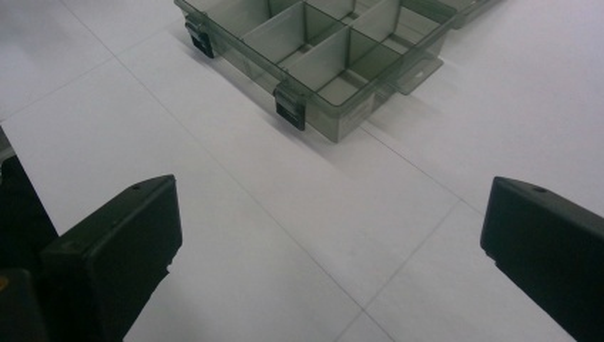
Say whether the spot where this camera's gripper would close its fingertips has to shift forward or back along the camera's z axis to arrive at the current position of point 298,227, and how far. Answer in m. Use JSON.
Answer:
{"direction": "forward", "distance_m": 0.083}

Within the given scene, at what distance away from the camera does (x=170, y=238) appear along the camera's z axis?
0.277 ft

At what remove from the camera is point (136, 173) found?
224mm

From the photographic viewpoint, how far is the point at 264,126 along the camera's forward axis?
0.775 feet

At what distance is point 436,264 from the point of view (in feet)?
0.584

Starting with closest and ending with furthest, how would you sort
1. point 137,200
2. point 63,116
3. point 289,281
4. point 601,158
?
point 137,200, point 289,281, point 601,158, point 63,116

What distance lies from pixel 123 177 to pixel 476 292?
0.786 ft

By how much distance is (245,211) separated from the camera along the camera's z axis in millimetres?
203

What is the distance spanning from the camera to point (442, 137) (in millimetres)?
220

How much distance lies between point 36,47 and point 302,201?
1.037 ft

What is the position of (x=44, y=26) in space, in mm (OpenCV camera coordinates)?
(-267, -150, 321)

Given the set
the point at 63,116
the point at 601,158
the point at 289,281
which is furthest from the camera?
the point at 63,116

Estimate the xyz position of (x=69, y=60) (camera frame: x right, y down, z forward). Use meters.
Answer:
(-0.221, -0.105, 0.292)

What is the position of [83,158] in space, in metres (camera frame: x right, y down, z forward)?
(-0.165, -0.009, 0.233)

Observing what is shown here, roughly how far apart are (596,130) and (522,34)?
4.16 inches

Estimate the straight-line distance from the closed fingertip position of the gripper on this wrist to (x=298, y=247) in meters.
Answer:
0.087

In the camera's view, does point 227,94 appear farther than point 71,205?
Yes

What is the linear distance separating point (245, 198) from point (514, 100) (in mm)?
212

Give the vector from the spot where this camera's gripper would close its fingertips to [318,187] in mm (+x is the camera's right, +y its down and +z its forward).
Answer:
(2, 5, 95)

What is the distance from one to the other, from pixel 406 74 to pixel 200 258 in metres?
0.193

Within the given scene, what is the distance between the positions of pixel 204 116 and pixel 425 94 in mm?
174

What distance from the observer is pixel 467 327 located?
0.529 ft

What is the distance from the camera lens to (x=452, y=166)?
0.208 meters

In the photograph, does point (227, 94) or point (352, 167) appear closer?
point (352, 167)

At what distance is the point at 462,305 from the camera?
0.166 metres

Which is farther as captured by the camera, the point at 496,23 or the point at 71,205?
the point at 496,23

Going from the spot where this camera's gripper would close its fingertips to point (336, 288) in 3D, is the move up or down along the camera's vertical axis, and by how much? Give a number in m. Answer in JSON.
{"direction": "down", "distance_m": 0.060}
